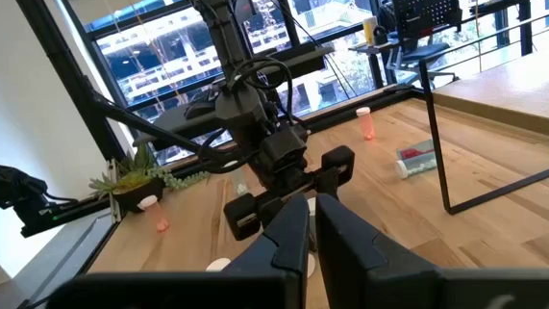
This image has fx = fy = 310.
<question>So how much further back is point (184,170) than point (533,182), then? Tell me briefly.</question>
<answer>My estimate is 416 mm.</answer>
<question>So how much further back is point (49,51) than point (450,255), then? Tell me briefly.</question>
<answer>My estimate is 322 mm.</answer>
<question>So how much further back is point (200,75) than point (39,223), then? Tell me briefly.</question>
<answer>My estimate is 2377 mm.</answer>
